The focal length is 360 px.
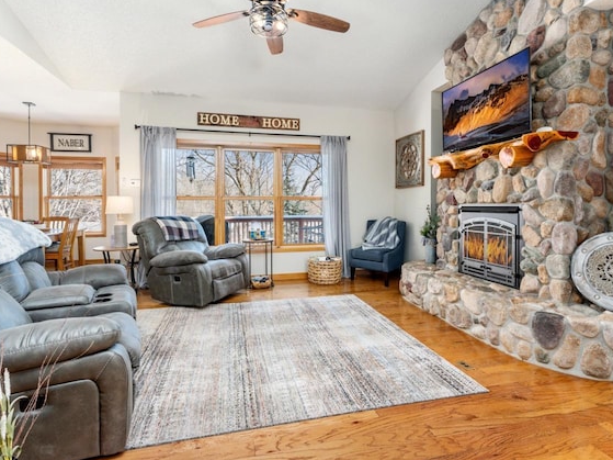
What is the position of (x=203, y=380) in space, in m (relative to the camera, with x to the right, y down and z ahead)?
(-0.65, 0.94, 2.26)

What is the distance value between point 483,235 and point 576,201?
3.06 ft

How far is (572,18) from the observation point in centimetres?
263

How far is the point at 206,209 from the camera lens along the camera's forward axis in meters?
5.28

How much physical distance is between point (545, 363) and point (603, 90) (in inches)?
82.6

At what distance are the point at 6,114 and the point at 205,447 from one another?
21.3 ft

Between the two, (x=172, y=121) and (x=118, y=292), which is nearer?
(x=118, y=292)

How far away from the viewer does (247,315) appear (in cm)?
358

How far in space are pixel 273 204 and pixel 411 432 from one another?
411cm

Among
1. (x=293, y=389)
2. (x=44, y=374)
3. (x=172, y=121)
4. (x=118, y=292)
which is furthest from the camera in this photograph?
(x=172, y=121)

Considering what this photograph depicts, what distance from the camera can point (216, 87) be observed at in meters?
4.70

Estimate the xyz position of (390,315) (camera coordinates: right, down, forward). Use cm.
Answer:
(84, 85, 353)

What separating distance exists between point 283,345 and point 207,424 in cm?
104

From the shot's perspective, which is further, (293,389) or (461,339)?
(461,339)

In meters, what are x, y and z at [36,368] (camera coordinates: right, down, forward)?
(-1.03, 0.53, 1.40)

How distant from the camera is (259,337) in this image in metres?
2.98

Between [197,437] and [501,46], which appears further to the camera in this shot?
[501,46]

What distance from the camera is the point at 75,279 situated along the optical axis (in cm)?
289

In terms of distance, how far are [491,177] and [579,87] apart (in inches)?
38.3

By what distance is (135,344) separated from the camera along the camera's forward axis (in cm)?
196

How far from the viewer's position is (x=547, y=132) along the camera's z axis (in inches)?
99.9

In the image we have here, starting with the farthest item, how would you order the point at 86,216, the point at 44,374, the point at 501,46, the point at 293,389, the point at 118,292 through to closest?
the point at 86,216 > the point at 501,46 > the point at 118,292 > the point at 293,389 > the point at 44,374

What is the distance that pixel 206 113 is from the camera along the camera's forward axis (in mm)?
4973
